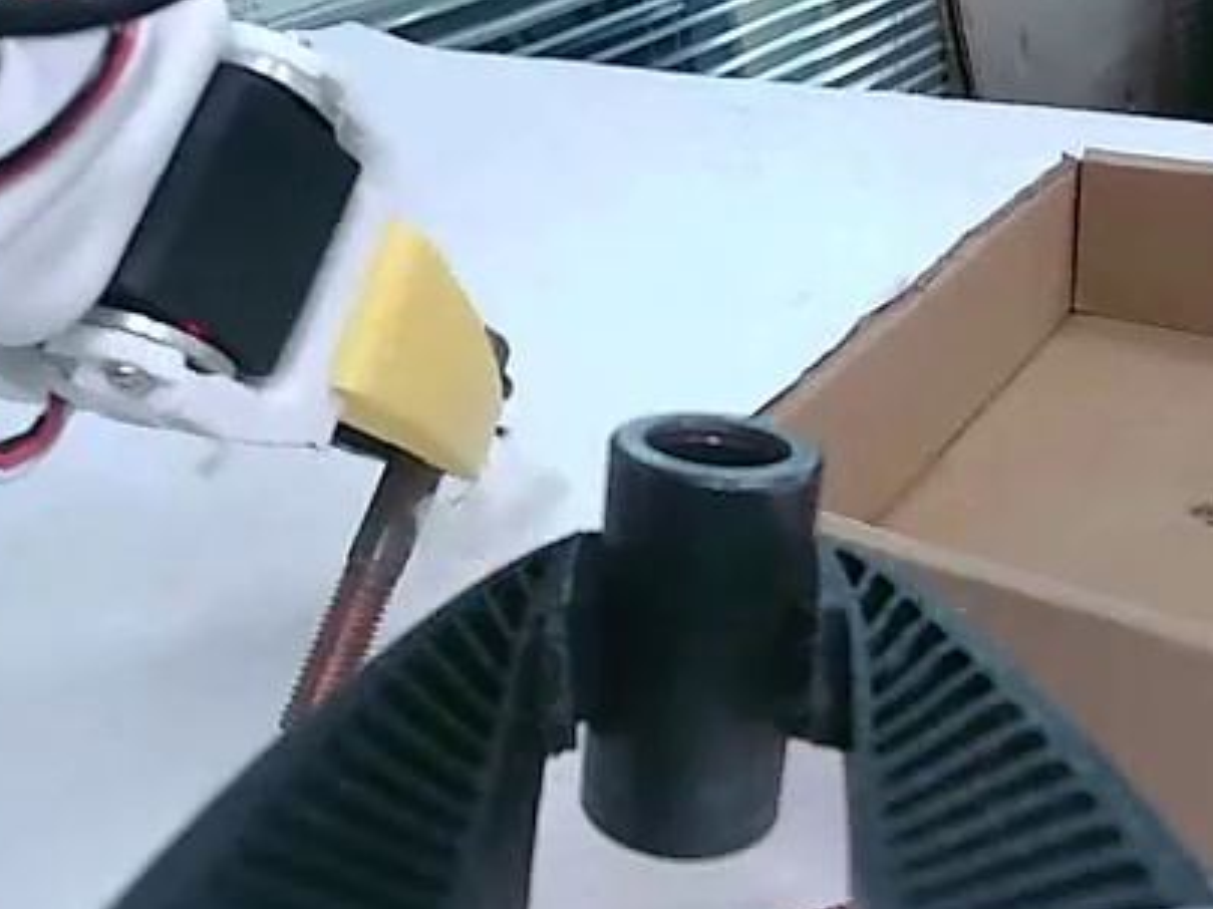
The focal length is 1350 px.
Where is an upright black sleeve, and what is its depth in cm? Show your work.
Location: (702, 621)
Edge pixels: (708, 416), (708, 859)
Apparent size = 859 - 416 = 443 px
True size ≈ 3.9 cm
Depth = focal length × true size / apparent size = 1350 × 3.9 / 443 = 11.9 cm
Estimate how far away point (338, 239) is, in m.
0.181
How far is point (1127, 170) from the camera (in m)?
0.313
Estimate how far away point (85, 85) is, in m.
0.160
